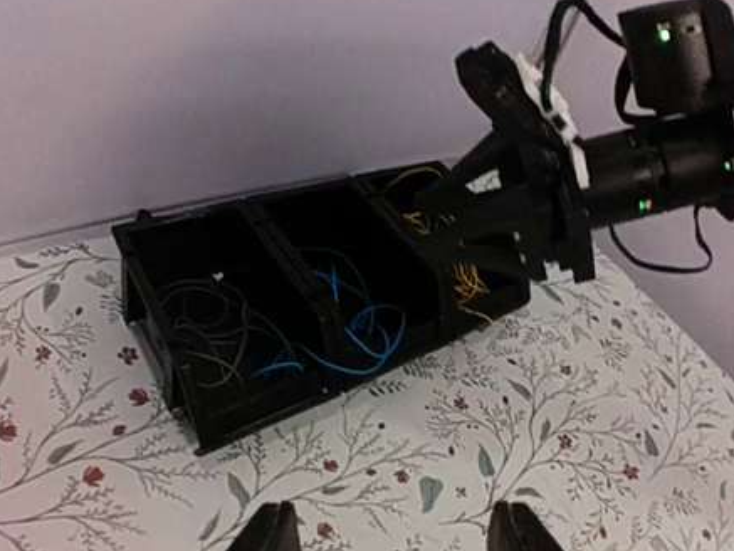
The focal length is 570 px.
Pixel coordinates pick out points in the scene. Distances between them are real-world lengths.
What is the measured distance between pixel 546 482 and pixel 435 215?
25.7cm

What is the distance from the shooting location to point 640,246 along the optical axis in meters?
0.743

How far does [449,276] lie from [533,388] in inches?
5.77

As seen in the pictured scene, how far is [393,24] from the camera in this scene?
585 mm

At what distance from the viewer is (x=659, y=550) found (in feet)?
1.389

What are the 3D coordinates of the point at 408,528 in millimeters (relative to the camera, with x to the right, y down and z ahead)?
(29, 187, 395)

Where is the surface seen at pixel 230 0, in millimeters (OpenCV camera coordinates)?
(-122, -239, 454)

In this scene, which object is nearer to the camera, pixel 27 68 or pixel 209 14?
pixel 27 68

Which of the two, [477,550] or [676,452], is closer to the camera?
[477,550]

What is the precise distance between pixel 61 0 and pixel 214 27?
0.143 metres

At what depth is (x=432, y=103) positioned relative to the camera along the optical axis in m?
0.721

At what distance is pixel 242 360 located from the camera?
0.454 meters

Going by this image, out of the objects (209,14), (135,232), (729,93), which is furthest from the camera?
(209,14)

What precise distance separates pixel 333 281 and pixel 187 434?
0.205 metres

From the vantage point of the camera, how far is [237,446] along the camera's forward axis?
40.5cm

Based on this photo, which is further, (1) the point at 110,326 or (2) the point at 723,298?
(2) the point at 723,298

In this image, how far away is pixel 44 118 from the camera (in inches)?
16.79

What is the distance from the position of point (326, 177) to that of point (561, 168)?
447 mm

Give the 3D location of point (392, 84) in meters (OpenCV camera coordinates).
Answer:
(0.029, -0.226, 0.652)

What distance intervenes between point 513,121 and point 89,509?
356mm

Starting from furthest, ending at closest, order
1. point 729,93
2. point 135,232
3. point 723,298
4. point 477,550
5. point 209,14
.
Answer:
point 723,298 → point 209,14 → point 135,232 → point 477,550 → point 729,93

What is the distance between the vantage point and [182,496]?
0.364m

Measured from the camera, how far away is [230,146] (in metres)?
0.580
